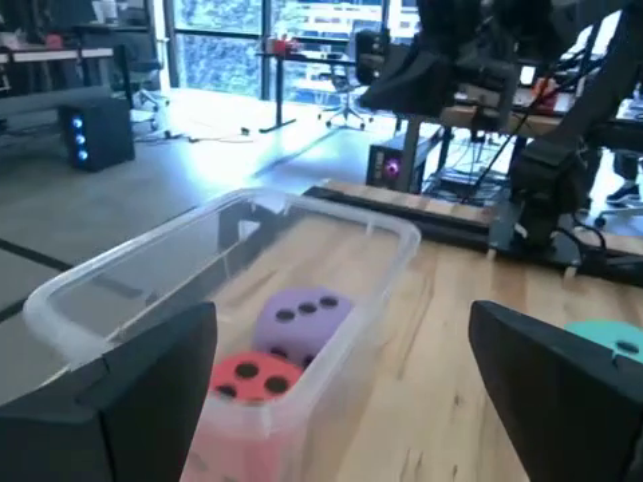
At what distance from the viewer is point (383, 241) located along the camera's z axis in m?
0.389

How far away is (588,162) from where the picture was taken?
1.978ft

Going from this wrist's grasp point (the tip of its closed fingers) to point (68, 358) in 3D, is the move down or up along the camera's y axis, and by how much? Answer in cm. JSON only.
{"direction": "down", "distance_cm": 4.1}

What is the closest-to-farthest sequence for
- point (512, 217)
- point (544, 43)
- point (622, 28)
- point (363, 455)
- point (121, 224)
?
point (363, 455) → point (544, 43) → point (622, 28) → point (512, 217) → point (121, 224)

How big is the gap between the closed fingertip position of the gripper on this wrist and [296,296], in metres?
0.281

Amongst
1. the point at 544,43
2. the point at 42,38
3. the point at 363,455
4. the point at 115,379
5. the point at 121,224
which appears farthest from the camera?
the point at 42,38

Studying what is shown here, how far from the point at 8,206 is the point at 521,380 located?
334.5cm

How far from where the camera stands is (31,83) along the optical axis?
3.245m

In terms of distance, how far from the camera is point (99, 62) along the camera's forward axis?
3.572 m

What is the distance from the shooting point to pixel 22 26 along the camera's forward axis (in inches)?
128.20

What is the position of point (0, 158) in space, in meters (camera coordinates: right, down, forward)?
(-2.679, -0.688, 3.511)

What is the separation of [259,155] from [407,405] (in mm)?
3767

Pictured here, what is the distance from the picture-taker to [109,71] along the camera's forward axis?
3.740m

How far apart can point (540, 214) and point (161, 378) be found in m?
0.651

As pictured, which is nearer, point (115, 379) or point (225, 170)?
point (115, 379)

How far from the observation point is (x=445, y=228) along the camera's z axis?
70.5 cm

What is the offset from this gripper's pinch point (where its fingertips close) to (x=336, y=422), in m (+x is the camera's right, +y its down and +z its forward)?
(0.006, 0.135, 0.259)

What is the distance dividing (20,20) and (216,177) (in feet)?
6.260

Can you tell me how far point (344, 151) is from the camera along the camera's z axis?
13.991ft

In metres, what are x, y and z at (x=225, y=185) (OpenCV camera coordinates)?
(-0.728, -0.421, 3.272)

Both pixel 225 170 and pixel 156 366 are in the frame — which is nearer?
pixel 156 366

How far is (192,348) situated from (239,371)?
22.3 centimetres

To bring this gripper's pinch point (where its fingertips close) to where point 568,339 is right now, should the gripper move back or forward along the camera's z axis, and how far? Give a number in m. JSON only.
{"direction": "back", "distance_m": 0.026}

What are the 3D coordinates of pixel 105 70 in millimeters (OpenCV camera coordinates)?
(-1834, -1446, 3605)

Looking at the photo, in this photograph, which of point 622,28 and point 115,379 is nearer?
point 115,379

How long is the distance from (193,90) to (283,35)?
1430 millimetres

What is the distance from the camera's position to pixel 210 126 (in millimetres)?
4744
